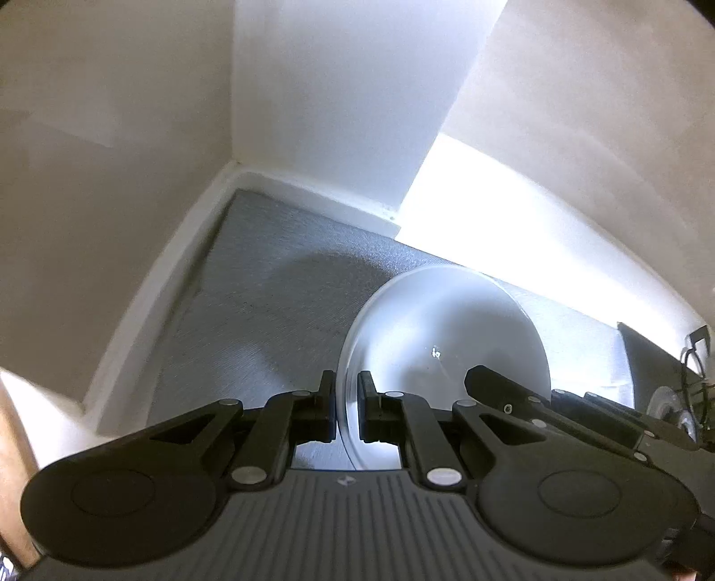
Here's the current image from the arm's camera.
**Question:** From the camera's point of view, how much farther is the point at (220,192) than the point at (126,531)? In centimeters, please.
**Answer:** 18.9

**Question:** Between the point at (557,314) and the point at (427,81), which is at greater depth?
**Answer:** point at (557,314)

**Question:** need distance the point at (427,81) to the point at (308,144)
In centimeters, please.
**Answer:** 9.3

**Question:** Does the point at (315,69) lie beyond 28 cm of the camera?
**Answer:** No

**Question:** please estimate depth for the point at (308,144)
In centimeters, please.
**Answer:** 20.9

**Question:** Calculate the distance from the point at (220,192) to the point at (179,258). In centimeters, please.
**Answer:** 6.1

